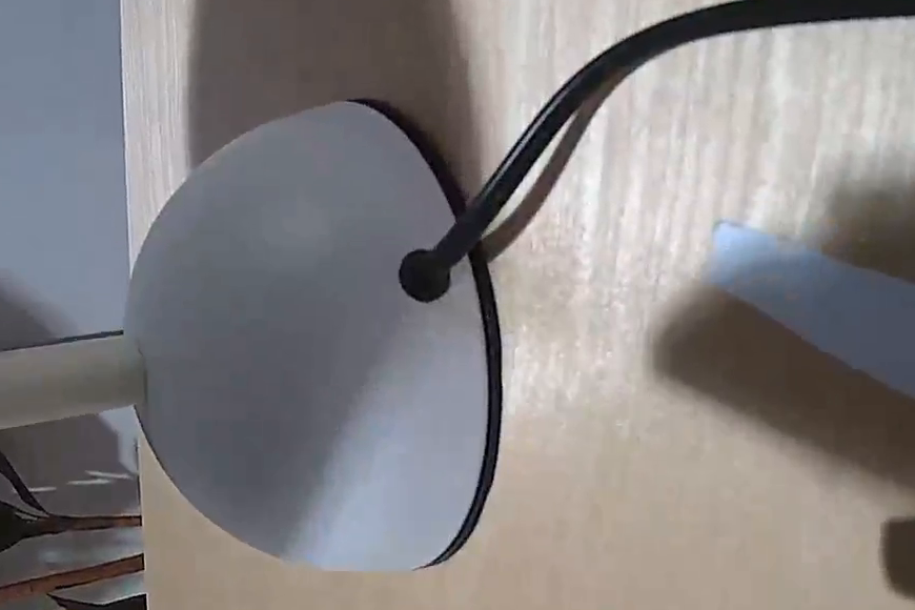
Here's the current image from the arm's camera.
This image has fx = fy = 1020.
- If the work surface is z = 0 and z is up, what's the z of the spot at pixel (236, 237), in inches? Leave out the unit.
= 1.6
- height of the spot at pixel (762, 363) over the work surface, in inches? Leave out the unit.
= 0.0
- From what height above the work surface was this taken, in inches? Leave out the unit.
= 4.7
